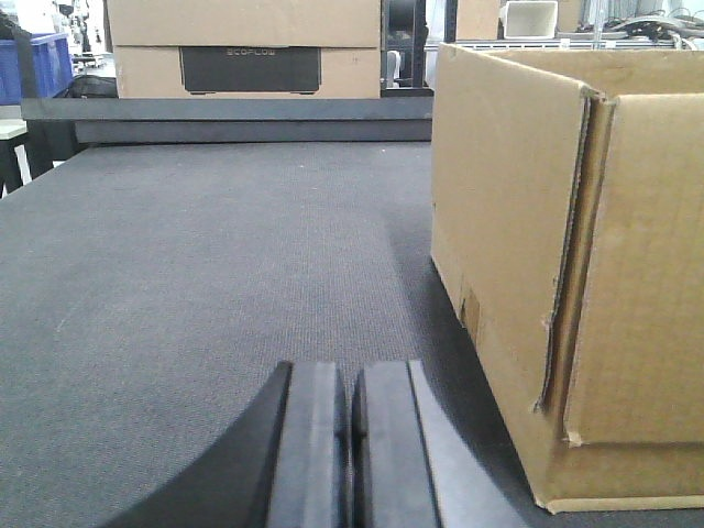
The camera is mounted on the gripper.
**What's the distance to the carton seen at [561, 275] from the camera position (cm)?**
21.9

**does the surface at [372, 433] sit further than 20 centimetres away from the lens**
No.

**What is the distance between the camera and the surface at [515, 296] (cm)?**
27.4

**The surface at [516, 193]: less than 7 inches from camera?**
No.

